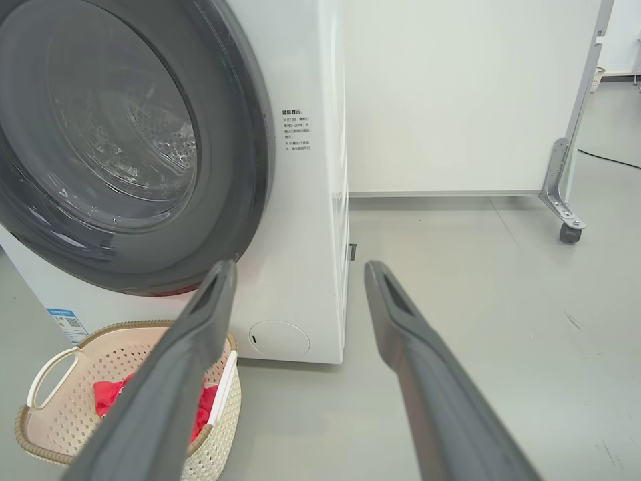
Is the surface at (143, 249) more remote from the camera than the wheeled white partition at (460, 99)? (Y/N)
N
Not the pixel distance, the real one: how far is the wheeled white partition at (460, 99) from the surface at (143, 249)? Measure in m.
0.851 meters
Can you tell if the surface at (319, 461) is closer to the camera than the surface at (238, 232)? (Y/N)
N
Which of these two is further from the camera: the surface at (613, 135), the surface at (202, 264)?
The surface at (613, 135)
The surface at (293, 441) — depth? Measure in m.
0.494 meters
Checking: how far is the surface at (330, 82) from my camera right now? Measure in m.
0.368 meters
